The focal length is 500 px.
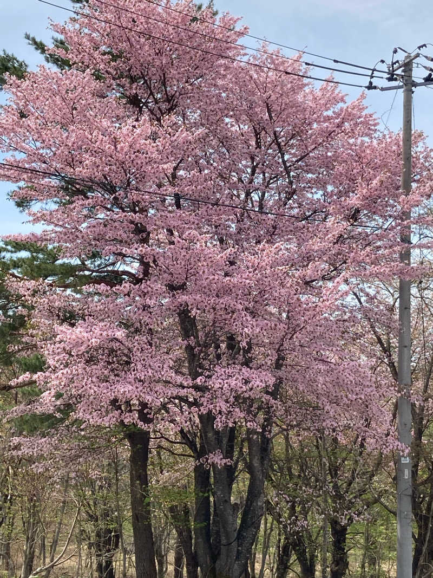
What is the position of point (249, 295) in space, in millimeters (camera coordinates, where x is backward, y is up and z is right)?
(-8453, -109, 561)

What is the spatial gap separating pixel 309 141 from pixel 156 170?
4.28 m

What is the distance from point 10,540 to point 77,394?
1095 centimetres

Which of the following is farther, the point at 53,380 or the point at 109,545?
the point at 109,545

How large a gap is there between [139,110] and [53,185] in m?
3.51

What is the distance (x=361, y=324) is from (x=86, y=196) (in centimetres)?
619

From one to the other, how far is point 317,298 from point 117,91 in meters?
7.17

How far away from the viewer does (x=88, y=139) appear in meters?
8.16

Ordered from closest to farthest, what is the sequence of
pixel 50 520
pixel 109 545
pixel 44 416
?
1. pixel 44 416
2. pixel 50 520
3. pixel 109 545

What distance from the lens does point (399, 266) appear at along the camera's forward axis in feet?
28.1

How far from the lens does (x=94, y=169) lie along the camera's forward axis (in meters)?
8.09

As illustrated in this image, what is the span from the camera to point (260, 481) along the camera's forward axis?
1002cm

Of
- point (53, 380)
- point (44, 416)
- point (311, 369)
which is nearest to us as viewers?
point (53, 380)

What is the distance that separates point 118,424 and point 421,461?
25.5ft

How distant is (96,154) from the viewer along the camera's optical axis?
8.15m

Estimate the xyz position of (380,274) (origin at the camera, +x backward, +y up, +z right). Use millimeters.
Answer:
(-8766, 255, 2861)

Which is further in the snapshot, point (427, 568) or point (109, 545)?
point (109, 545)

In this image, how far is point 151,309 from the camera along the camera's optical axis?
8773mm

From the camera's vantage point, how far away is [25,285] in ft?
29.3

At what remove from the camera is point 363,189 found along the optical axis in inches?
363

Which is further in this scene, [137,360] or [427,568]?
[427,568]

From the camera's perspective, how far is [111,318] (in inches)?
346

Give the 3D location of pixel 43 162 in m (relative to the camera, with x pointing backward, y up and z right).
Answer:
(-8.87, 2.24, -3.06)
